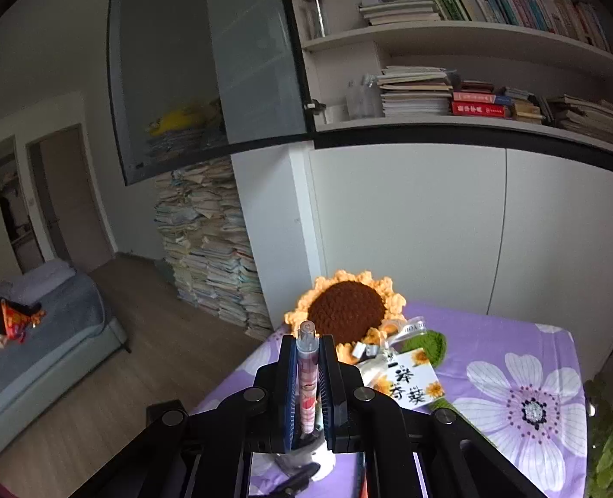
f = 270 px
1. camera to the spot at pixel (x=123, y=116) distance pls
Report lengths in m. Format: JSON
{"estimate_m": 0.320}
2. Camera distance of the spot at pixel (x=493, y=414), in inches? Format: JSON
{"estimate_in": 9.6}
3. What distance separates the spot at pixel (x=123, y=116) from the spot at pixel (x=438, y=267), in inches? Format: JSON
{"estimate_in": 30.8}
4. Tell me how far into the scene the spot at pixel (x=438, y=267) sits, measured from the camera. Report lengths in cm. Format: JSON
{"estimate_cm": 65.8}
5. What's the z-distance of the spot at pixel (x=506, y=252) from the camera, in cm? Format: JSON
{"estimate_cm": 53.4}
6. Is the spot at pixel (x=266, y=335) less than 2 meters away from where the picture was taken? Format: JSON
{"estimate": true}
